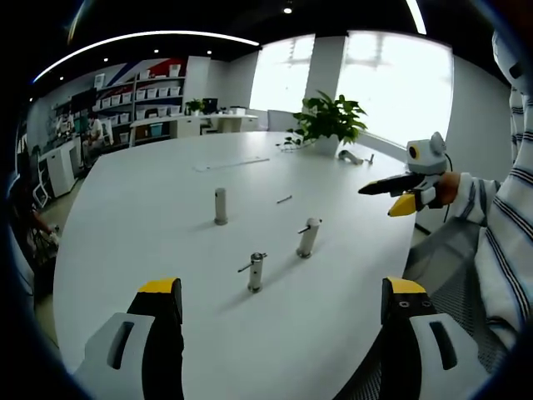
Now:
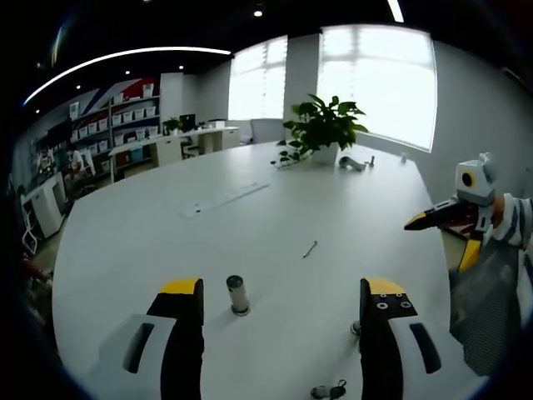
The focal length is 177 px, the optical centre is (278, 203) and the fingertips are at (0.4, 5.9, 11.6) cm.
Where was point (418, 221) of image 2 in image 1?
[370, 186]
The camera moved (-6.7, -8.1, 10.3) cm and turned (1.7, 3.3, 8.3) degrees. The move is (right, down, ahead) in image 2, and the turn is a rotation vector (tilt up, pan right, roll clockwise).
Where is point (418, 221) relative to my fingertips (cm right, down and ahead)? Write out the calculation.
Match in image 1: (370, 186)
Lens distortion: too large to triangulate
Estimated depth ≈ 23.1 cm
Right of the camera ≈ 23.8 cm
Down from the camera ≈ 3.0 cm
Offset = (right, down, depth) − fingertips = (23.8, 3.0, 23.1) − (0.4, 5.9, 11.6) = (23.4, -2.9, 11.5) cm
Would closing now pinch that exact spot? no
